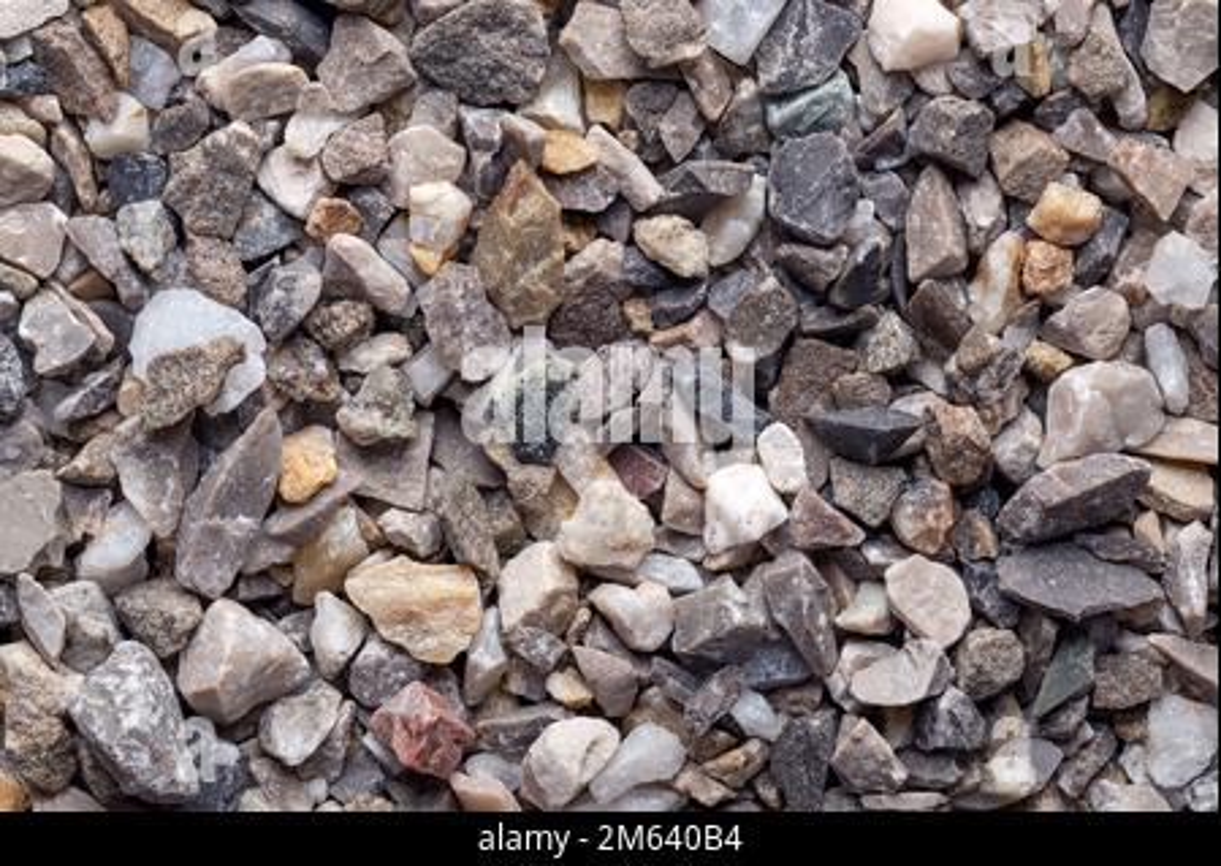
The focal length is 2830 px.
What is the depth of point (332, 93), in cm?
40.0
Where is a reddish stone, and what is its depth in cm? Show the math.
Pixel: (421, 731)
Edge pixels: (386, 701), (459, 761)
Size in the image = √((459 - 386)² + (761 - 701)²) = 94 px
Actual size ≈ 1.3 cm
Depth = focal length × actual size / size in the image = 2830 × 1.3 / 94 = 39.1 cm
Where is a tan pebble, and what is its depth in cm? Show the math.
Pixel: (307, 465)
Edge pixels: (291, 500), (321, 427)
Size in the image = √((321 - 291)² + (500 - 427)²) = 79 px
Actual size ≈ 1.1 cm
Depth = focal length × actual size / size in the image = 2830 × 1.1 / 79 = 39.4 cm
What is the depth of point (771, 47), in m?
0.402
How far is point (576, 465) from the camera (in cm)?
39.7
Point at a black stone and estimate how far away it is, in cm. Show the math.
Pixel: (864, 433)
Edge pixels: (809, 424), (915, 433)
Size in the image = √((915 - 809)² + (433 - 424)²) = 106 px
Actual size ≈ 1.5 cm
Depth = focal length × actual size / size in the image = 2830 × 1.5 / 106 = 40.0 cm
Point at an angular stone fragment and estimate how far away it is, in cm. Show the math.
Pixel: (229, 509)
Edge pixels: (191, 587), (272, 411)
Size in the image = √((272 - 191)² + (587 - 411)²) = 194 px
Actual size ≈ 2.7 cm
Depth = focal length × actual size / size in the image = 2830 × 2.7 / 194 = 39.4 cm
